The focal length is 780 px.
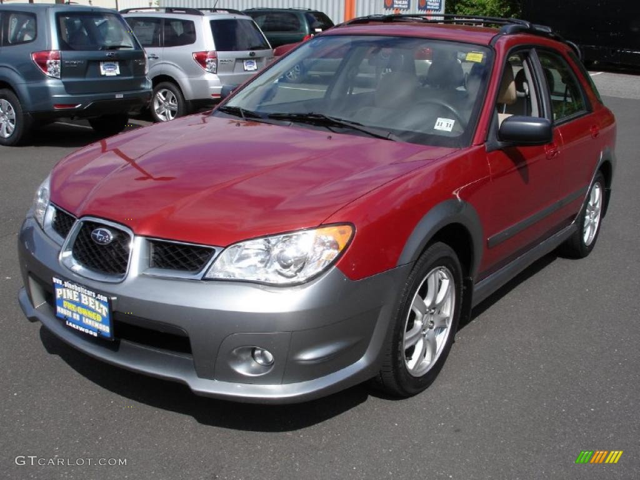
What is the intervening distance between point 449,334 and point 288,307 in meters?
1.27

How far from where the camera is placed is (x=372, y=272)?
10.5ft

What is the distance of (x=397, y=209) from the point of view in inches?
132

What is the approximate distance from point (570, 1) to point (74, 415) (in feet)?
78.8

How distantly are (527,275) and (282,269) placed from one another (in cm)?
310

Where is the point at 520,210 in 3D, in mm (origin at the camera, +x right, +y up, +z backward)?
(1158, 171, -4488)

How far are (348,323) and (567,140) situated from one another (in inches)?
102

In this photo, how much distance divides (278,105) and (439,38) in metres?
1.04

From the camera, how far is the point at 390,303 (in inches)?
130

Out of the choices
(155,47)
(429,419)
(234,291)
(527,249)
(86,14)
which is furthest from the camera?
(155,47)

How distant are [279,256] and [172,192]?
25.0 inches

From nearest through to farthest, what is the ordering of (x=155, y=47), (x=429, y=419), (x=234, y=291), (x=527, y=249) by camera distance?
(x=234, y=291) → (x=429, y=419) → (x=527, y=249) → (x=155, y=47)

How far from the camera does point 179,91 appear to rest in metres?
12.1

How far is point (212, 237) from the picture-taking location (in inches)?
121

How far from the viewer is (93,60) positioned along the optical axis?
1004cm

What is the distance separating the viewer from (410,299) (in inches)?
136

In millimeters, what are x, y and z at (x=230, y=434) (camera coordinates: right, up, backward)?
(-386, -839, -3354)

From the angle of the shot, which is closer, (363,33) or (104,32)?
(363,33)

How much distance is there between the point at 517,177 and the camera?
4348mm

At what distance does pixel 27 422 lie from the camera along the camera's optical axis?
11.1 ft

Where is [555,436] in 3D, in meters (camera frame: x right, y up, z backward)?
(1.05, -0.87, -3.46)

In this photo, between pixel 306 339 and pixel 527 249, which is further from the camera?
pixel 527 249

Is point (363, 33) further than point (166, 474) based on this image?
Yes
